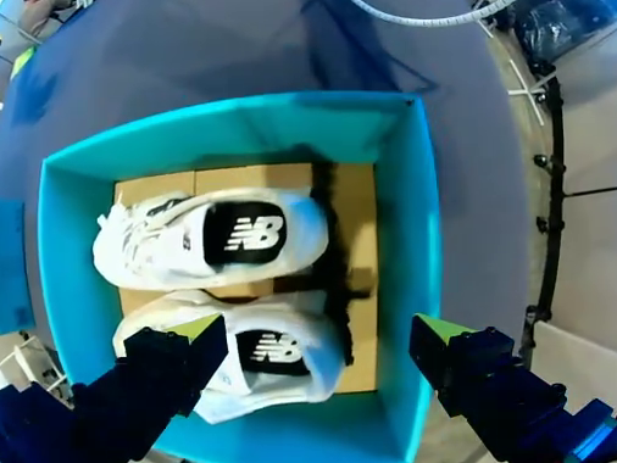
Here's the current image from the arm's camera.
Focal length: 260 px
The camera is separated from point (329, 386) by 162 mm.
In camera coordinates, point (223, 18) has a depth of 292 mm.
Subtracting the depth of point (393, 301) from that of point (407, 43) gives 58 mm.
The estimated depth of point (392, 383) from the camera is 211 mm.
The range from the camera to point (183, 176) is 287 mm.
The segment joining point (223, 18) and point (478, 42) has a length of 424 mm.
From the lens, point (478, 42) is about 271 mm away.
